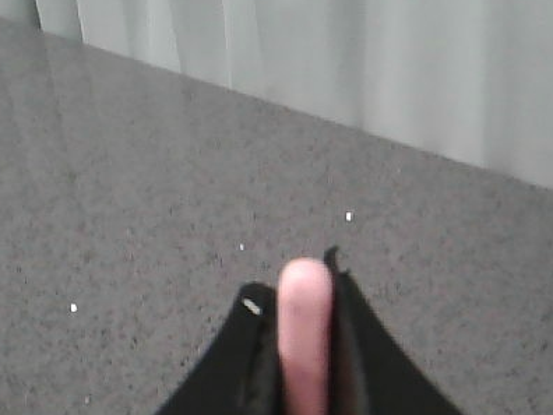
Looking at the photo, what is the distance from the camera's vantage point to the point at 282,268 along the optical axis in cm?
52.5

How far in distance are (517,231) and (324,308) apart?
0.484 metres

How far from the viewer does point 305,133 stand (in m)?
0.712

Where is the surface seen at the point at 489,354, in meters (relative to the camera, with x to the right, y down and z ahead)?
(0.135, 0.092, 0.446)

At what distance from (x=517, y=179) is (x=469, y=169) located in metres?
0.042

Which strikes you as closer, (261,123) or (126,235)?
(126,235)

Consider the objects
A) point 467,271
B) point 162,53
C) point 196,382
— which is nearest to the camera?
point 196,382

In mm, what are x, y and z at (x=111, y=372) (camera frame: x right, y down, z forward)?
(-104, 103, 448)

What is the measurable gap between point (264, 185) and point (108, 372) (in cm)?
23.7

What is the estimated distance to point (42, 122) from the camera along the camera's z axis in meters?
0.755

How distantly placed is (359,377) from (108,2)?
90.2 cm

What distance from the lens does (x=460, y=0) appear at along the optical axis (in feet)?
1.907

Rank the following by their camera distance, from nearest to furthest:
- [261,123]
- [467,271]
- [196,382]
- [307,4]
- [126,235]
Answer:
1. [196,382]
2. [467,271]
3. [126,235]
4. [307,4]
5. [261,123]

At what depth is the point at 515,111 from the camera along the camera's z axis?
1.944 ft

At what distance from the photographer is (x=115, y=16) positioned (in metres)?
0.906

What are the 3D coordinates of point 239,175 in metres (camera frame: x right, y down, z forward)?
(-0.035, -0.030, 0.643)

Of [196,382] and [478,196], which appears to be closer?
[196,382]

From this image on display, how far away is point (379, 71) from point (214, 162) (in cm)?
18.6

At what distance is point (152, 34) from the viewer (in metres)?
0.873

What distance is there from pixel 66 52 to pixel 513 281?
2.282ft

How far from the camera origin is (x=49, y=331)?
0.480 metres

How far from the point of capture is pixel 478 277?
50.9 centimetres

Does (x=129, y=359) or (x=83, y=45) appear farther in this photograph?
(x=83, y=45)
